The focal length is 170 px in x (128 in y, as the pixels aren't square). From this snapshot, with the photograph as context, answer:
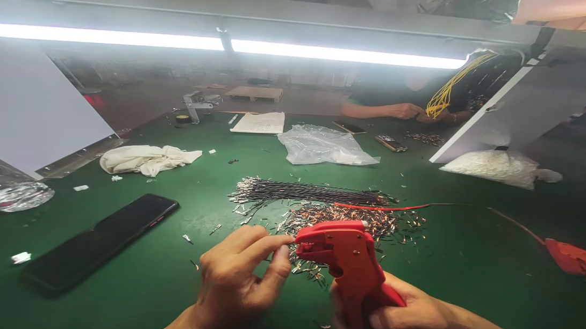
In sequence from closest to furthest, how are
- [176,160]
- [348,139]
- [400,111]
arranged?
[176,160]
[348,139]
[400,111]

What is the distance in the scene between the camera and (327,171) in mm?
450

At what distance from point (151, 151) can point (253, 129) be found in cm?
32.1

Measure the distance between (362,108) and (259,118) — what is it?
484 mm

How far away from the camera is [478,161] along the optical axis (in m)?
0.43

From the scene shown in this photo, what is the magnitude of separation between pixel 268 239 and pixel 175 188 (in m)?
0.31

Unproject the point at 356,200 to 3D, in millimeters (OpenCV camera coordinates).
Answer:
(132, 101, 347)

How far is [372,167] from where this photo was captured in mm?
480

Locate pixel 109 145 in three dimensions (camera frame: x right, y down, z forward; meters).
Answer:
(-0.528, -0.074, 0.505)

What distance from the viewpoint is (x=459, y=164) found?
0.46 meters

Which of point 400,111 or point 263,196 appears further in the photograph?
point 400,111

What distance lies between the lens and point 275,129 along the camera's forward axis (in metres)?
0.65

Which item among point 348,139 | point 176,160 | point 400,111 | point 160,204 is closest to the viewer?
point 160,204

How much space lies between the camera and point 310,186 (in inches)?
14.78

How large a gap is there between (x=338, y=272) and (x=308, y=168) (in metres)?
0.33

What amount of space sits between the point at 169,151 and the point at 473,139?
0.80 metres

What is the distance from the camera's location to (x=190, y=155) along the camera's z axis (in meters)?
0.47

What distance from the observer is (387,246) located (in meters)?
0.27

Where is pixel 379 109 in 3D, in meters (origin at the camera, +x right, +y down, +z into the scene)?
(0.385, -0.327, 0.750)

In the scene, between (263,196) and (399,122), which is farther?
(399,122)

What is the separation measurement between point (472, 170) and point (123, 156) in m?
0.86

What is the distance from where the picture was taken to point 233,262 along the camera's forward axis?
5.57 inches

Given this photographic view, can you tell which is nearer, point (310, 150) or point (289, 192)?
point (289, 192)
